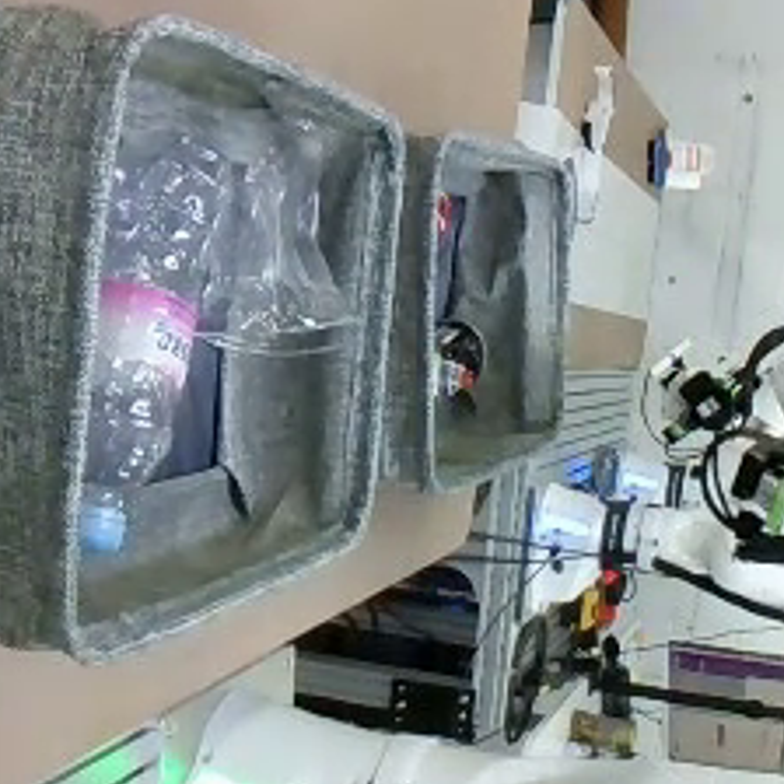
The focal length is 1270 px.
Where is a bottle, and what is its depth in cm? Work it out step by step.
Pixel: (166, 208)
Edges: (117, 550), (175, 141)
Span in pixels = √((175 - 117)² + (550 - 141)²) = 413 px
Physical span ≈ 16.7 cm
Distance from the camera = focal length · physical span / span in pixels = 1270 · 16.7 / 413 = 51.4 cm
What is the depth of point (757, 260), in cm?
347.0
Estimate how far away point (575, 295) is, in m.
2.254
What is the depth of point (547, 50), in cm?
188.2
